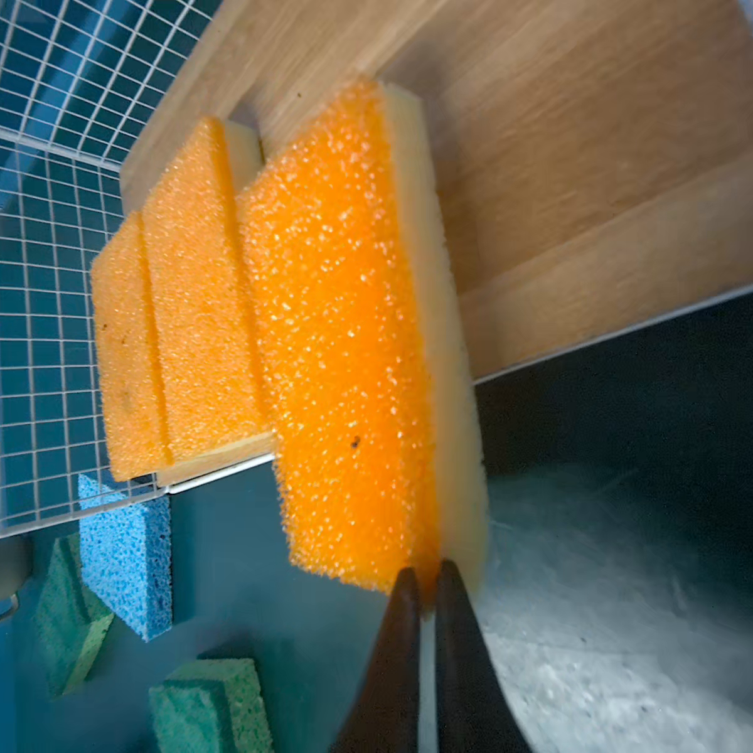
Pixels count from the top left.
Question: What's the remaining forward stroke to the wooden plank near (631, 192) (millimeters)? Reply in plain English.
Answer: Along the tool axis, the wooden plank near (631, 192) sits beyond the tool tip by 38 millimeters.

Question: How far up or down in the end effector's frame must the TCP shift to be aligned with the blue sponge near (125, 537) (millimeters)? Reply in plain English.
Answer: The gripper's vertical error to the blue sponge near (125, 537), expressed in its own frame, is 123 millimeters down.

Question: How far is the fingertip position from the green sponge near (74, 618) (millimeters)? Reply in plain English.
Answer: From the end effector fingertips to the green sponge near (74, 618) it is 353 millimeters.

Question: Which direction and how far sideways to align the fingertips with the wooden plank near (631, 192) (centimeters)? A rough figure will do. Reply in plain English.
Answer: The lateral shift required before the jaws line up with the wooden plank near (631, 192) is 5 centimeters right.

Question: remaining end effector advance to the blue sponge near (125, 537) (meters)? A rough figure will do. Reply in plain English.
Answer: The along-axis distance from the fingertips to the blue sponge near (125, 537) works out to 0.12 meters.

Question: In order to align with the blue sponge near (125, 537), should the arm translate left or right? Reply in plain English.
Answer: Horizontally, the blue sponge near (125, 537) is offset from the gripper to the left.

